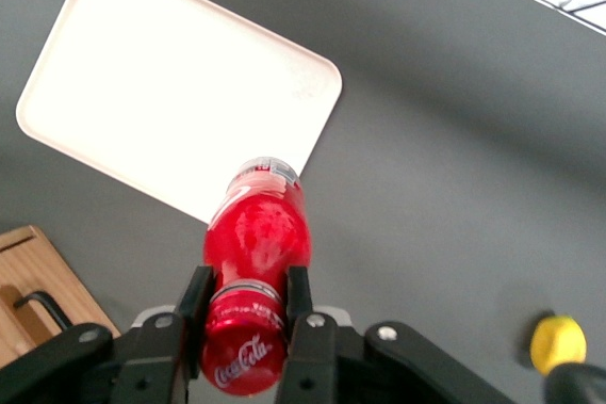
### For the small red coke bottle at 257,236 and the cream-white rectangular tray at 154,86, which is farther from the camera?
The cream-white rectangular tray is further away.

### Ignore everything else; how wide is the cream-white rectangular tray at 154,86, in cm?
That'd be about 26.9cm.

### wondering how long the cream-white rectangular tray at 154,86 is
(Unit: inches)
Around 15.0in, longest side.

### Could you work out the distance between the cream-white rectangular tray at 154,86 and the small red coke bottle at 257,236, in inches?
Roughly 17.1in in a straight line.

